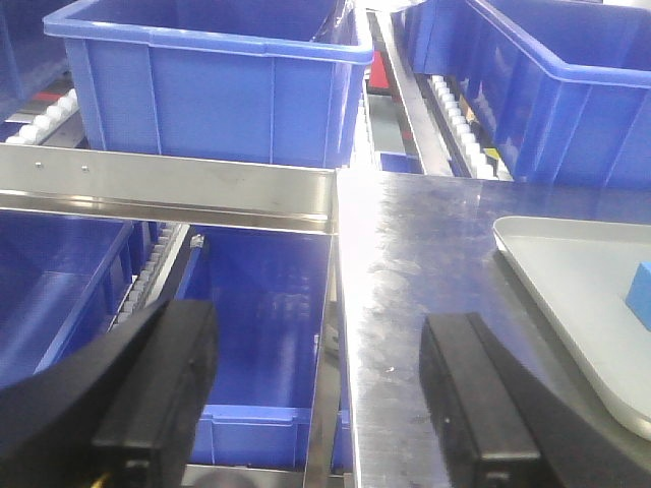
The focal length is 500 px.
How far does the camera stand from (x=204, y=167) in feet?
2.036

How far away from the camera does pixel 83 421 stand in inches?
2.98

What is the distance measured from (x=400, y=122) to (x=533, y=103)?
239mm

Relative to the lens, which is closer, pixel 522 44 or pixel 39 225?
pixel 522 44

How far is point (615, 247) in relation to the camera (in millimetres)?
461

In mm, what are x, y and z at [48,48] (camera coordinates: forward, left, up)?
(760, 388, 259)

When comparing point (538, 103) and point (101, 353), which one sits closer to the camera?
point (101, 353)

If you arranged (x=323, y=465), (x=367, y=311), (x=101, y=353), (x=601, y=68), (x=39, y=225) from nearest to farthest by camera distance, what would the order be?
(x=101, y=353), (x=367, y=311), (x=601, y=68), (x=323, y=465), (x=39, y=225)

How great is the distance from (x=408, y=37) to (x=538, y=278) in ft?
2.732

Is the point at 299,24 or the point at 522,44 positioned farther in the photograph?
the point at 299,24

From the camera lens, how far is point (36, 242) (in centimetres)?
117.5

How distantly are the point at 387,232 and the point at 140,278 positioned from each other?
890 mm

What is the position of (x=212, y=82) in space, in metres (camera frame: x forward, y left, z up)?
(0.564, 0.108, 0.155)

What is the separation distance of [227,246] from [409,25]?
0.657 metres

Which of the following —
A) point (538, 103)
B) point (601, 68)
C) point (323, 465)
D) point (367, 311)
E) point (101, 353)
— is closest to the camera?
point (101, 353)

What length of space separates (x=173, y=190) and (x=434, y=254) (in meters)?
0.354

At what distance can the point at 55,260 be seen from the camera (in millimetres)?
1202

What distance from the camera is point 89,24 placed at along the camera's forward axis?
20.79 inches

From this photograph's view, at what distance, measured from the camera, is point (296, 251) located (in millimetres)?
1230

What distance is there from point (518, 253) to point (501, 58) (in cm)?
40.6

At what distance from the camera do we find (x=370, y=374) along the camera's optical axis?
302 millimetres

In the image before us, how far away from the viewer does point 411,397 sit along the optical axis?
11.38 inches

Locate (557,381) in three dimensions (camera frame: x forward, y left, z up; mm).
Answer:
(310, -154, -99)
